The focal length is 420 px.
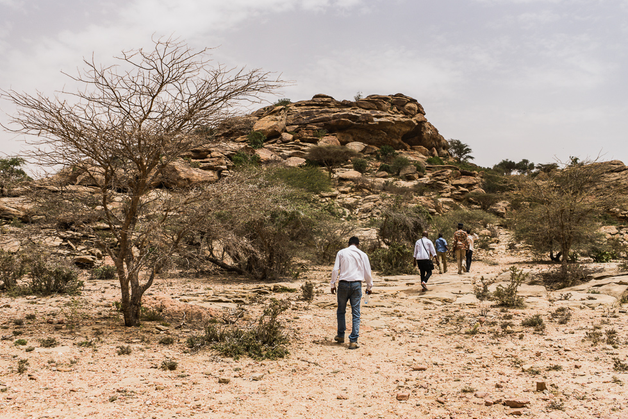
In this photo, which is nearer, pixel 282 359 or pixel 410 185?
pixel 282 359

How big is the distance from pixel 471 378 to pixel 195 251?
4.37 m

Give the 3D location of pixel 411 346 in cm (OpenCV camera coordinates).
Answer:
(137, 193, 591)

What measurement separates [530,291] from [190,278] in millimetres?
8496

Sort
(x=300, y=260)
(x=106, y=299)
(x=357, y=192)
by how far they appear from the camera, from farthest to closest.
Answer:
(x=357, y=192), (x=300, y=260), (x=106, y=299)

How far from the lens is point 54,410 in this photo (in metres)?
3.43

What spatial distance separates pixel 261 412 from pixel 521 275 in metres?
7.78

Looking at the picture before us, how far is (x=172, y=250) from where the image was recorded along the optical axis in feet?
19.6

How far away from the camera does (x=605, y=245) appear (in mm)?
14337

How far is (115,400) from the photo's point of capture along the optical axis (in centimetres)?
372

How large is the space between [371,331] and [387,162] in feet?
132

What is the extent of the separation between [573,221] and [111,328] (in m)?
11.1

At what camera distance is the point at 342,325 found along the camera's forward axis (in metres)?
6.09

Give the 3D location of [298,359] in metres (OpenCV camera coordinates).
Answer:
(-0.20, 1.90, 5.31)

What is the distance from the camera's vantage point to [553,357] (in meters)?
4.94

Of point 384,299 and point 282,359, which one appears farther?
point 384,299

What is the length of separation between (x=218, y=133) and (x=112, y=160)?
5.18ft

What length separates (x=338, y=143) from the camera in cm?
4552

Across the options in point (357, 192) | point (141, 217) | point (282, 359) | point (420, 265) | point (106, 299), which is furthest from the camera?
point (357, 192)

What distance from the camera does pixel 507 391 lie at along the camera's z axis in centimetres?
407

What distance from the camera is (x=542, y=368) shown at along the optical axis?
4.59 meters

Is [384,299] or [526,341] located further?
[384,299]

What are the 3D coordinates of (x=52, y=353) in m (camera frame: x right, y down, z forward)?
(-3.03, 1.67, 4.87)
